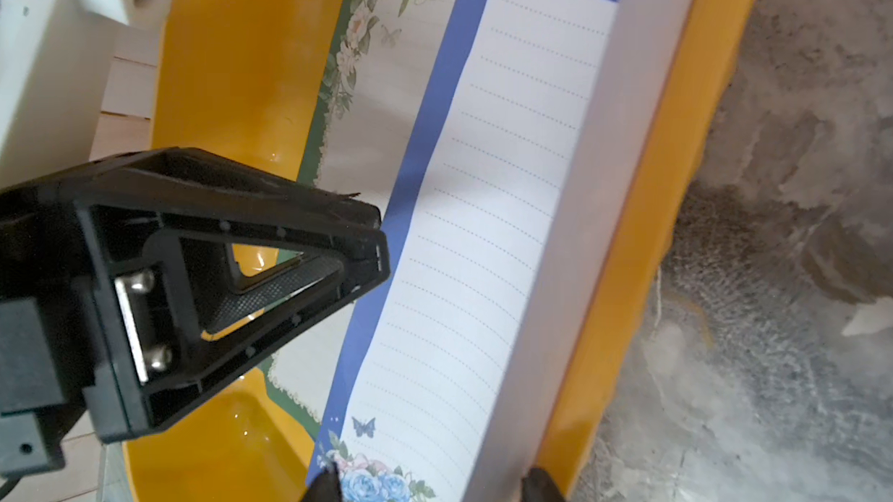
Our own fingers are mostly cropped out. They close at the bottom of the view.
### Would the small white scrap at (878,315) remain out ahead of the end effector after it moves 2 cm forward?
Yes

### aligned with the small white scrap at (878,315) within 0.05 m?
No

